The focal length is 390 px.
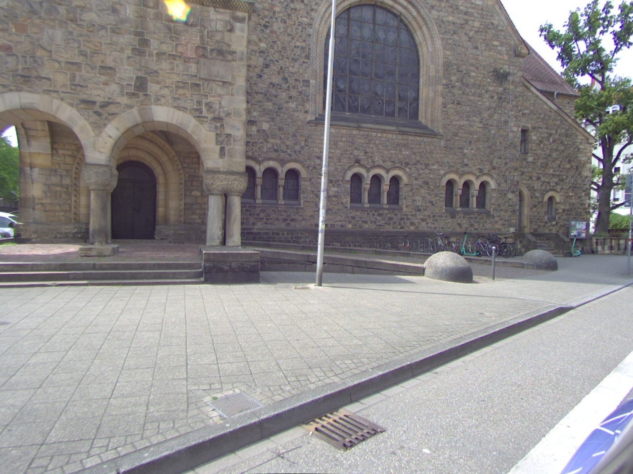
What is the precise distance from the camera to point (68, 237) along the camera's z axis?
13292 millimetres

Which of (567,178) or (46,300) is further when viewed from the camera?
(567,178)

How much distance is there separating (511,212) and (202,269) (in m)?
18.8

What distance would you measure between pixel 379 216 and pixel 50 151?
13893 millimetres

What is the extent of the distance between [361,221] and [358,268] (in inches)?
326

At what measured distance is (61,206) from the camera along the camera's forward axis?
13301mm

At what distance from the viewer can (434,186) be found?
20191 mm

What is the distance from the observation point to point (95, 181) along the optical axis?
29.1 ft

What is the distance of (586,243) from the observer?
24.8 meters

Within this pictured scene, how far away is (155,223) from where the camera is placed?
49.7ft

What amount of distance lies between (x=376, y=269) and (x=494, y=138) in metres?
14.1

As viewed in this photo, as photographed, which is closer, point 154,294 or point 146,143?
point 154,294

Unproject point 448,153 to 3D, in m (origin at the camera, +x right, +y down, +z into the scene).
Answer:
(6.68, -4.09, 20.40)

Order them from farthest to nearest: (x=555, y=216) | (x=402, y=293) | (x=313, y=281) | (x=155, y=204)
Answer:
(x=555, y=216) > (x=155, y=204) > (x=313, y=281) > (x=402, y=293)

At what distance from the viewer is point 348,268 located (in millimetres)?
10790

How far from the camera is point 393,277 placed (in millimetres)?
10090

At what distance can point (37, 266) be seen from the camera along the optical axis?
7581 mm

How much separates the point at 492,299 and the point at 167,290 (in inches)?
246

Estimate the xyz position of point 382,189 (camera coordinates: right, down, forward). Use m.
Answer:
(3.25, -2.26, 19.60)

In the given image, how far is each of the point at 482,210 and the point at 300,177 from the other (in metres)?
9.99

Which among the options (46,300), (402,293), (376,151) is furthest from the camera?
(376,151)

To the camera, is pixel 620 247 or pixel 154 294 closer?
pixel 154 294

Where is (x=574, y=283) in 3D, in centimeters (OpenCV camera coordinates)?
(711, 124, 1131)
